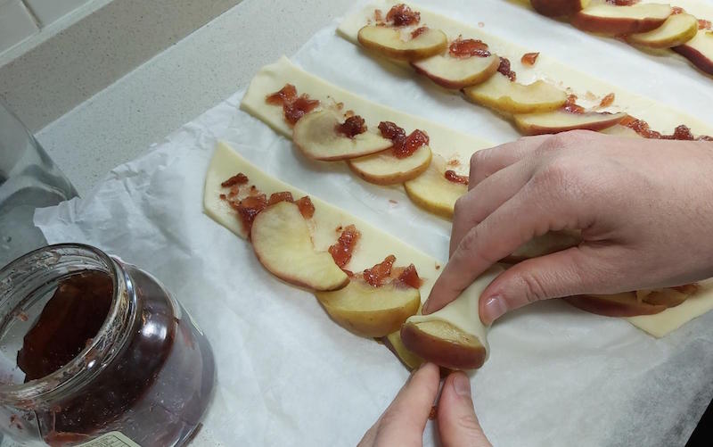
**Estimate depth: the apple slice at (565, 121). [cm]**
53.2 cm

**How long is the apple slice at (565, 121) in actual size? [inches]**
2.4 in

